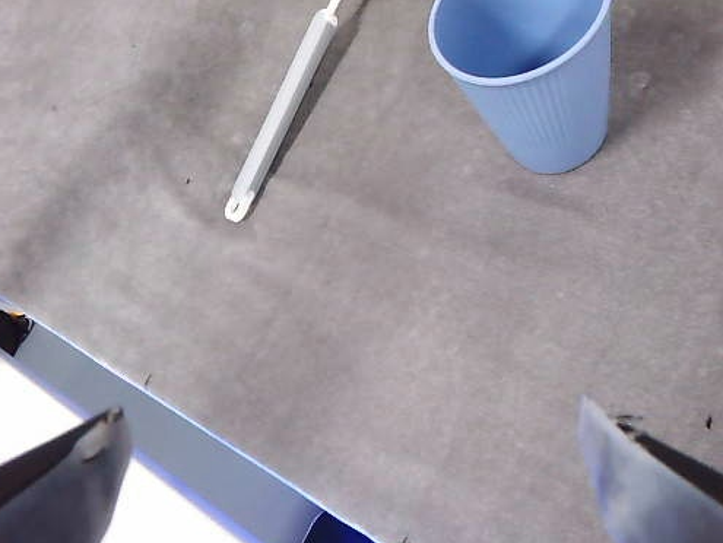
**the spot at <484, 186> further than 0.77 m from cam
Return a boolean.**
false

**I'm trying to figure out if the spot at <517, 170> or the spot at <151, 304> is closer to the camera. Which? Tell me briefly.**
The spot at <517, 170>.

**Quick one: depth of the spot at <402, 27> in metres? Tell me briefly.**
Close to 0.479 m.

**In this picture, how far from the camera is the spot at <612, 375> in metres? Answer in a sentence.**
It's roughly 0.331 m from the lens.

